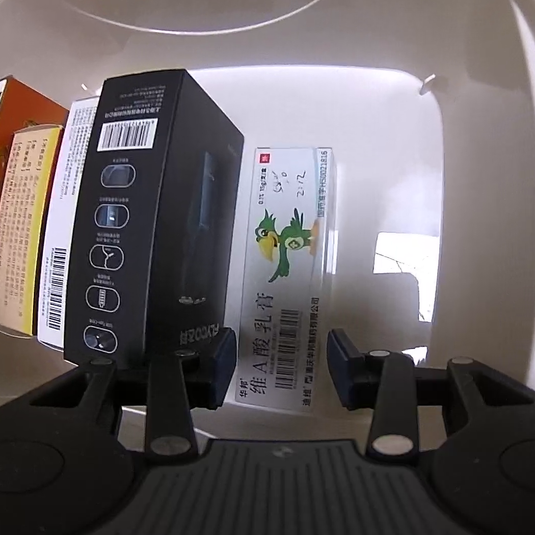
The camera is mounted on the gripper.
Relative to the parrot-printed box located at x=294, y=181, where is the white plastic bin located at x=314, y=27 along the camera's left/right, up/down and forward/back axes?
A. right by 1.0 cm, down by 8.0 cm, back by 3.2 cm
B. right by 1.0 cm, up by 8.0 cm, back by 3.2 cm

B. right by 1.0 cm, up by 8.0 cm, back by 3.2 cm

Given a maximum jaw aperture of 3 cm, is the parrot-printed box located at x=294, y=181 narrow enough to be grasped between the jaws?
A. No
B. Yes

A. No

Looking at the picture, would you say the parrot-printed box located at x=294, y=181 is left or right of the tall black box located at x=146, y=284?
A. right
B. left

A. right

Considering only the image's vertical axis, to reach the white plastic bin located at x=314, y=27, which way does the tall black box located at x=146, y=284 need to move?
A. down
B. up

B. up

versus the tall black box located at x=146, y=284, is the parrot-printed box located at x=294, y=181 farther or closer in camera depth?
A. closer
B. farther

B. farther

